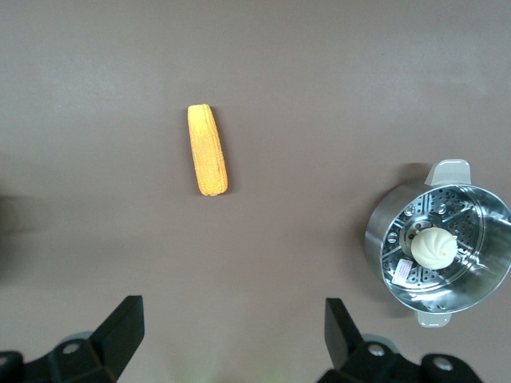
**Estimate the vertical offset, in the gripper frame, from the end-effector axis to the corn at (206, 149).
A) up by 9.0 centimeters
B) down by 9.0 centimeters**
A

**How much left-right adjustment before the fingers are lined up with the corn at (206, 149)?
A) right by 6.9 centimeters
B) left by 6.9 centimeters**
B

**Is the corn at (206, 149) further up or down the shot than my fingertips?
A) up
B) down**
A

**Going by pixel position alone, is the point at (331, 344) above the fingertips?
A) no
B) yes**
A

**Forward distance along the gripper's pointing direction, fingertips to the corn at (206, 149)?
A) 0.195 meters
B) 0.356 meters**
B

